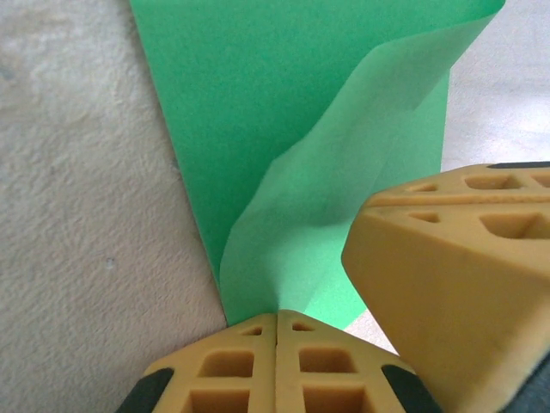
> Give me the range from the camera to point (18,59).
The depth is 0.043 m.
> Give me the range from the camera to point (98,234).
The depth is 0.056 m.
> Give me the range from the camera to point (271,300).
The depth is 0.088 m.
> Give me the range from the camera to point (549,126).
The depth is 0.206 m.
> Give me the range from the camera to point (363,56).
The depth is 0.080 m.
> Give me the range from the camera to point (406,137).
The depth is 0.105 m.
